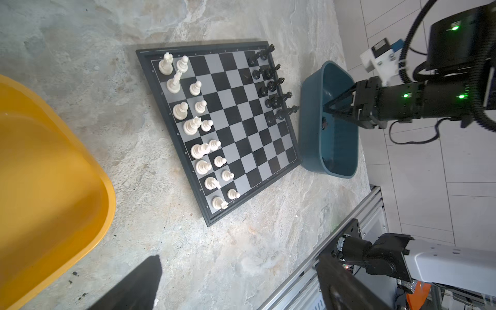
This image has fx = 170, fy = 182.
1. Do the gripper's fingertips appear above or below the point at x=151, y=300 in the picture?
In the picture, the gripper's fingertips are above the point at x=151, y=300.
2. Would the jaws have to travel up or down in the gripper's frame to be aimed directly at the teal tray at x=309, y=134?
You'd move down.
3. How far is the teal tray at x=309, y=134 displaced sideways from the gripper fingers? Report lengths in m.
Best guess: 0.161m to the right.
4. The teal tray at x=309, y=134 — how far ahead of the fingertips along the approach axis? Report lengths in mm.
310mm more.
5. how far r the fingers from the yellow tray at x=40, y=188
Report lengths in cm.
My estimate: 23.4cm.
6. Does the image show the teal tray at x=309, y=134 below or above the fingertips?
The teal tray at x=309, y=134 appears above the fingertips in the image.
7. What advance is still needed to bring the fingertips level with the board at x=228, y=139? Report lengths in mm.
Close to 218mm.
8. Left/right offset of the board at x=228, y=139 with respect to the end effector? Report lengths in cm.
Looks like 1.5cm to the left.
